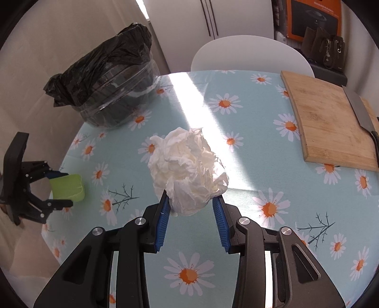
I want the one farther from the camera, the white chair @ (249, 55) or the daisy-print tablecloth @ (249, 196). The white chair
What depth does the camera see the surface at (199, 186) at (millimeters)? 90 millimetres
Is the surface at (230, 162) more distant from the camera than 100 millimetres? Yes
The surface at (146, 167) — depth (millimeters)? 234 millimetres
